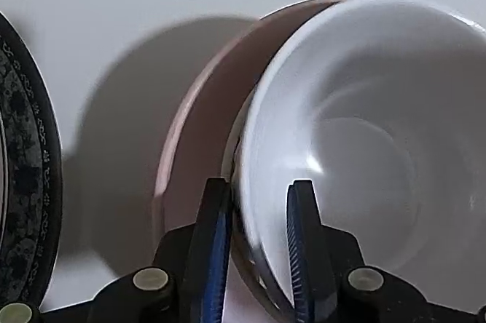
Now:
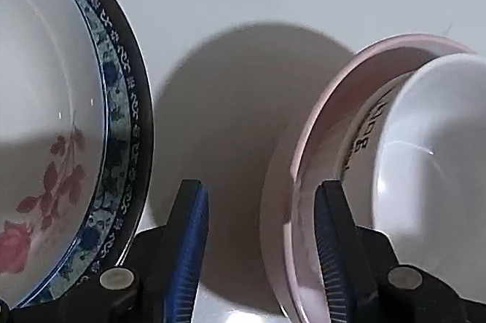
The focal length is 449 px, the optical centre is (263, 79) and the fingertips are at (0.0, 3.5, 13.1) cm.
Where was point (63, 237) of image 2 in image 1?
out of view
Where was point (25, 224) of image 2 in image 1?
out of view
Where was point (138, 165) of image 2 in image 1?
[50, 189]
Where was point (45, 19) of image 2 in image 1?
out of view
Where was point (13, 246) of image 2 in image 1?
out of view
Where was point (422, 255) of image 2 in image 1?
[398, 248]
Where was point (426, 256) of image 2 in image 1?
[402, 248]
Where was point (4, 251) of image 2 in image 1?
out of view
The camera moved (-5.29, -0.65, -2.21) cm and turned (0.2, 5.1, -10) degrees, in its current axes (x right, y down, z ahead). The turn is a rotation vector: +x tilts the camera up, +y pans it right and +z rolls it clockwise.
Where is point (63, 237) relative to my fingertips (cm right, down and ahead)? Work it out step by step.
In image 1: out of view, so can't triangulate
Depth: about 14.3 cm
Right of the camera: about -7.2 cm
Down from the camera: about 5.7 cm
From the fingertips = (right, down, depth) - fingertips = (-7.2, 5.7, 14.3) - (0.0, 3.5, 13.1) = (-7.2, 2.2, 1.2) cm
Between the fingers? no
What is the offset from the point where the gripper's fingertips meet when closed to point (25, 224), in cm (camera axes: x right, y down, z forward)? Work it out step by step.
In image 1: out of view, so can't triangulate
Depth: about 15.2 cm
Right of the camera: about -9.4 cm
Down from the camera: about 5.7 cm
From the fingertips = (right, down, depth) - fingertips = (-9.4, 5.7, 15.2) - (0.0, 3.5, 13.1) = (-9.4, 2.2, 2.1) cm
Between the fingers? no
